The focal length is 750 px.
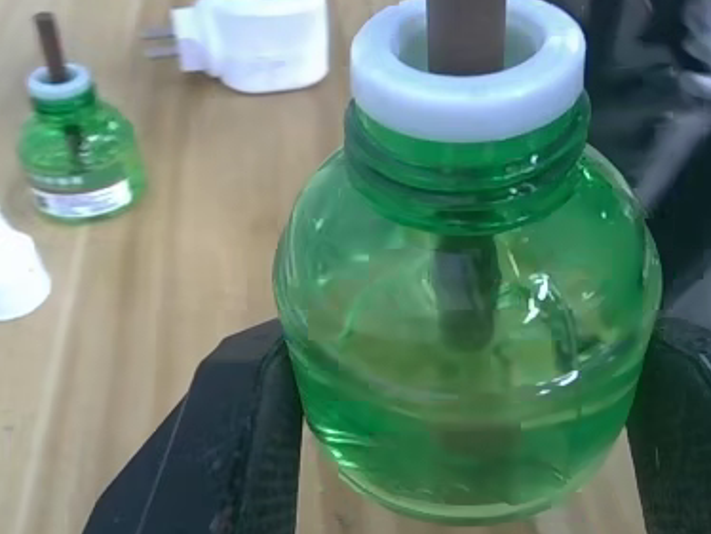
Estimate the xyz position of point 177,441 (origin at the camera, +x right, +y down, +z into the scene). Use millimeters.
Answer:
(-16, 16, 68)

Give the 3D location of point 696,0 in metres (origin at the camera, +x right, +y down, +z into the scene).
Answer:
(0.396, -0.310, 0.840)

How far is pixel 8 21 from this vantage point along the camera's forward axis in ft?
1.369

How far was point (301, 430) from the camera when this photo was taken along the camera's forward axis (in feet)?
0.295

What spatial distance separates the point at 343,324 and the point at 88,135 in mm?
223

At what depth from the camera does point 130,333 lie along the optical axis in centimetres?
24.8

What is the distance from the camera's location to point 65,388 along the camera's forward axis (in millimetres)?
232

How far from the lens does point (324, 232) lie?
77 mm

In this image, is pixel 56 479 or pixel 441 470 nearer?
pixel 441 470

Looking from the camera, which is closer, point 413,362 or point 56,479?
point 413,362

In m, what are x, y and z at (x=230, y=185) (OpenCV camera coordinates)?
(-0.051, -0.034, 0.309)

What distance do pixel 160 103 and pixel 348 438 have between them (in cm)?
30.1

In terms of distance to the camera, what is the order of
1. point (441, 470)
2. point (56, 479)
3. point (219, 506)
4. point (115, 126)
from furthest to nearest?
point (115, 126), point (56, 479), point (441, 470), point (219, 506)

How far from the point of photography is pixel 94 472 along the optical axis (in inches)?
8.28

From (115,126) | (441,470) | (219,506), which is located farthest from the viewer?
(115,126)

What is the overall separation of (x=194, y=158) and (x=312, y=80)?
78mm

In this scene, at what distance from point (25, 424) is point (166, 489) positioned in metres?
0.180

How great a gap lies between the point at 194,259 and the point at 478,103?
0.224 metres

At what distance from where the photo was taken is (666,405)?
7.9cm

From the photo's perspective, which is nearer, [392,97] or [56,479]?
[392,97]

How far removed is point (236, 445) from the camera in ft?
0.219

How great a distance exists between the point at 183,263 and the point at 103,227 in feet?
0.128

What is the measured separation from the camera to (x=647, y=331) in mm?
79
